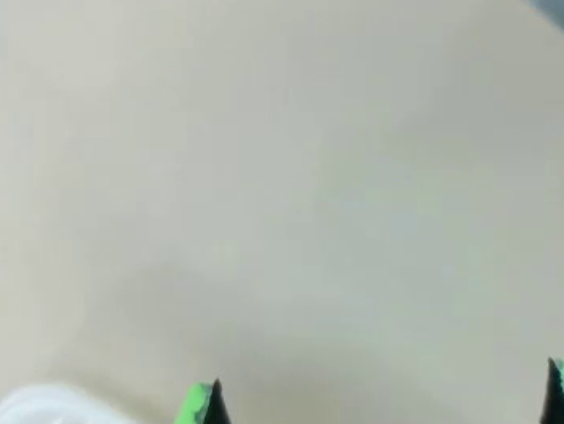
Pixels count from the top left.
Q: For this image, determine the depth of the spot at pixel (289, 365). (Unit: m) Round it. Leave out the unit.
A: 0.32
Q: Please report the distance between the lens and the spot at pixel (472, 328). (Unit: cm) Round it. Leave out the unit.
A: 33
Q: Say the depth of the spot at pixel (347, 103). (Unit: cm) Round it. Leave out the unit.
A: 35
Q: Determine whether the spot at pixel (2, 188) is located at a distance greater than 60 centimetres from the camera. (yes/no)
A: no
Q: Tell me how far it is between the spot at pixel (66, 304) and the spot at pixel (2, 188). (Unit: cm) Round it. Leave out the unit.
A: 8
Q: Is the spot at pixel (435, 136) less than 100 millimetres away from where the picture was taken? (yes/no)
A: no
